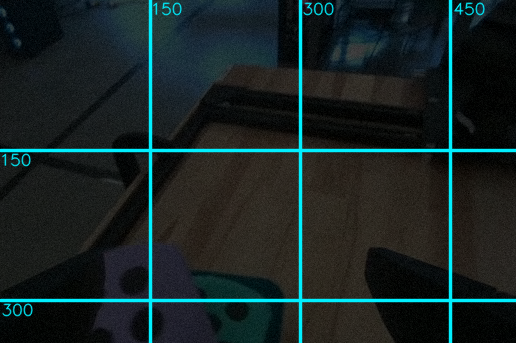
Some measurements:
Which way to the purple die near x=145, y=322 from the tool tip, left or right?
left
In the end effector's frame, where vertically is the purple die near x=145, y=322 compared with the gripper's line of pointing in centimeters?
down 5.9
